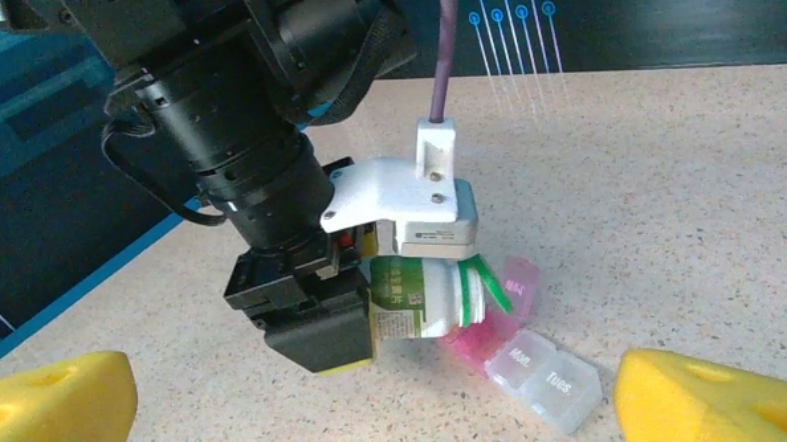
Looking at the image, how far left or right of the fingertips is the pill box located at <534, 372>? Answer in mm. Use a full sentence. Measured left/right from the fingertips, the pill box located at <534, 372> sits 97 mm right.
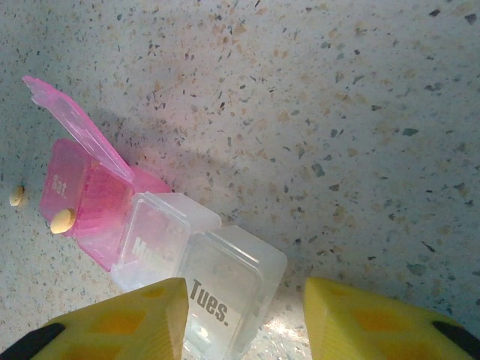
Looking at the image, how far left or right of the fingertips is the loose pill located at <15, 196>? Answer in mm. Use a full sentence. Measured left/right from the fingertips, the loose pill located at <15, 196> sits 150 mm left.
